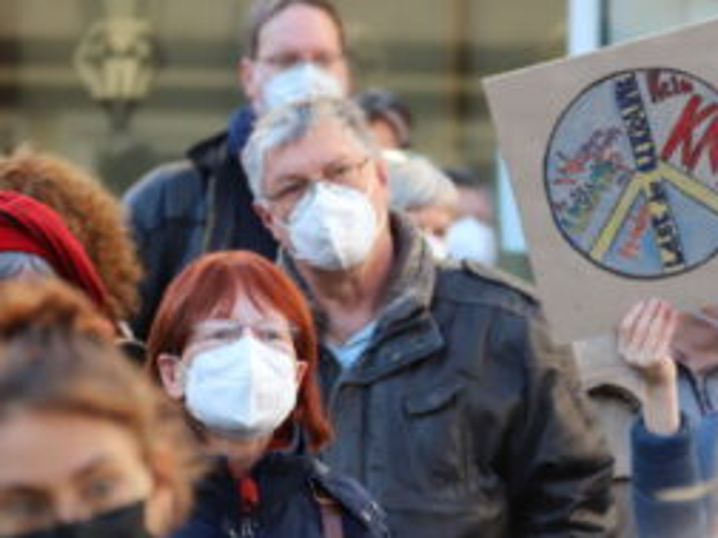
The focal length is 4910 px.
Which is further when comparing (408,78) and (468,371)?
(408,78)

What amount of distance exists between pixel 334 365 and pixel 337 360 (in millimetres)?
14

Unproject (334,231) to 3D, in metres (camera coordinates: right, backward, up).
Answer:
(-0.05, -9.56, 0.07)

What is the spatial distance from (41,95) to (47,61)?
14 centimetres

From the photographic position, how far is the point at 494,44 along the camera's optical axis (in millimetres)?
17859

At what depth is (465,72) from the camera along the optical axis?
18.0 metres

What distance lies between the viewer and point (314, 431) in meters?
8.22

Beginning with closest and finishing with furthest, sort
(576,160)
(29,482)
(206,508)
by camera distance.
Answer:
(29,482) < (206,508) < (576,160)

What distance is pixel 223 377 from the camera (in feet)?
26.3

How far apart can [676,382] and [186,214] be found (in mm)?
1937

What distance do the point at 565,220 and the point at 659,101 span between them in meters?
0.31

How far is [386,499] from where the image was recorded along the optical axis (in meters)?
9.34

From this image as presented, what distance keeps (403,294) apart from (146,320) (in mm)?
1474

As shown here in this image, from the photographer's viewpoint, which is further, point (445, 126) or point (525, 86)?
point (445, 126)

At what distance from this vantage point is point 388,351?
9.47 m

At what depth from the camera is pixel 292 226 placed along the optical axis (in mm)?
9631

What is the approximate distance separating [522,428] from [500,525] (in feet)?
0.64

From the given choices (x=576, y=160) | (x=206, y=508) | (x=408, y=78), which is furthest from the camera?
(x=408, y=78)

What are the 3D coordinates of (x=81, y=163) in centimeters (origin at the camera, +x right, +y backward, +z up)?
(-105, -1854, 40)

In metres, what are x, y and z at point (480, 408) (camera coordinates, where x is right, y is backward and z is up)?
(0.23, -9.47, -0.27)

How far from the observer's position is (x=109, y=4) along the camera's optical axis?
18.3 metres

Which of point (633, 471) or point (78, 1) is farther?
point (78, 1)

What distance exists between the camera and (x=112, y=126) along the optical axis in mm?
18559
